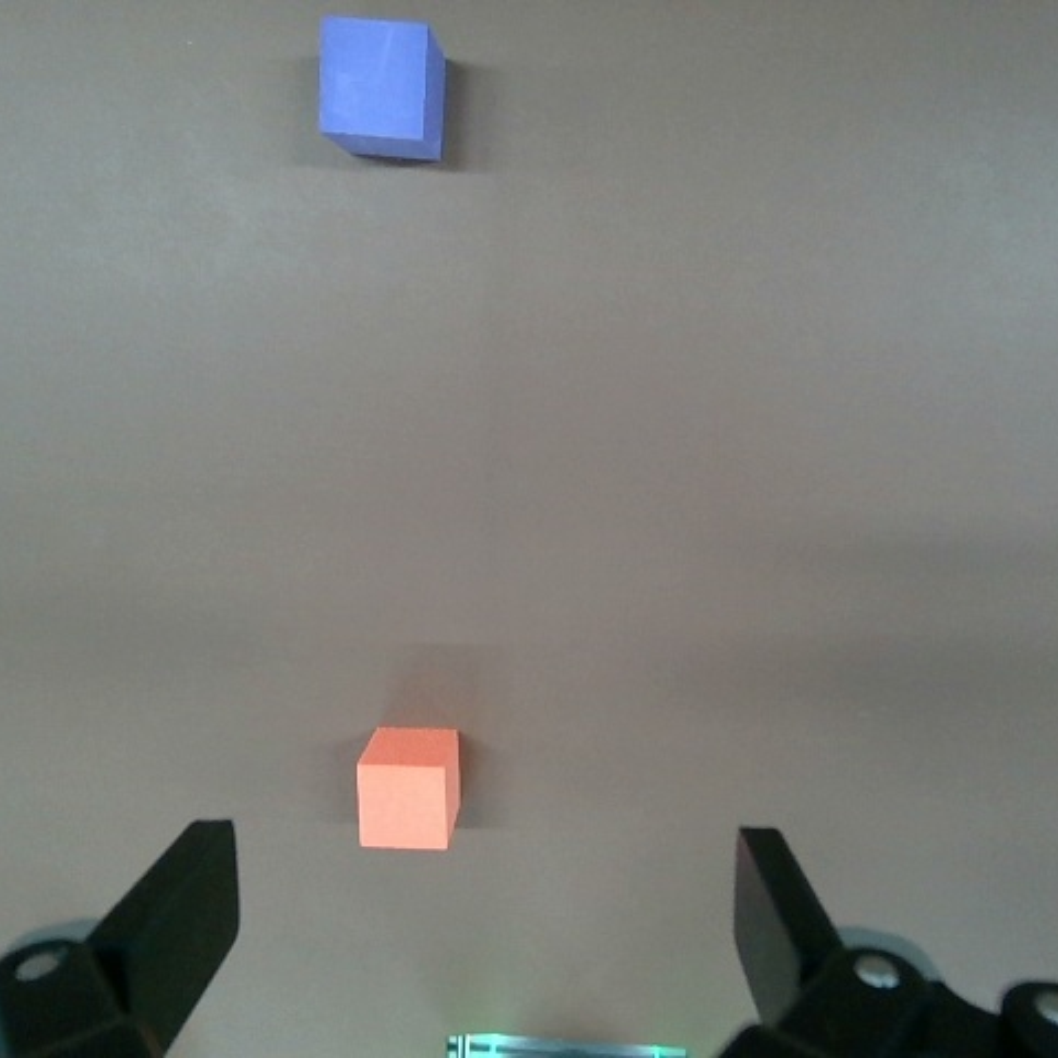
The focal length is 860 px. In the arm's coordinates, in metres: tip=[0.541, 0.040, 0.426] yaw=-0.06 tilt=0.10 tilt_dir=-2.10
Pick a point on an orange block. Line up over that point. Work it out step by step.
Orange block: pixel (408, 765)
Going straight down, the gripper lands at: (556, 490)
Offset right in the picture ≈ -0.100 m
Offset up in the picture ≈ -0.179 m
Picture right, in the arm's axes = (cos(yaw), sin(yaw)) = (cos(-0.06), sin(-0.06)) = (0.998, -0.060)
Picture up, in the arm's axes = (-sin(yaw), cos(yaw)) = (0.060, 0.998)
Move = offset right × picture right + offset up × picture up = -0.100 × (0.998, -0.060) + (-0.179) × (0.060, 0.998) = (-0.111, -0.173) m
Target = tip + move = (0.541, 0.040) + (-0.111, -0.173) = (0.430, -0.133) m
Length of the move = √((-0.111)² + (-0.173)²) = 0.206 m
Lined up before moving (within 0.02 m)? 0.206 ≥ 0.02, so no
